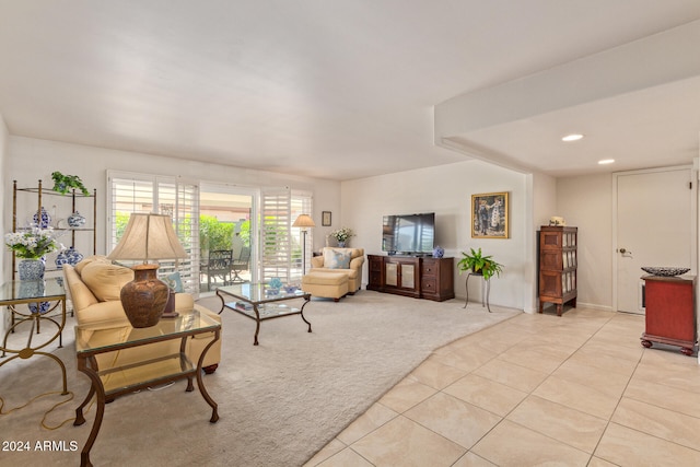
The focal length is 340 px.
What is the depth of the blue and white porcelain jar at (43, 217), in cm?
402.3
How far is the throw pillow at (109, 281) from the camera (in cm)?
248.4
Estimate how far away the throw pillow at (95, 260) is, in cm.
305.2
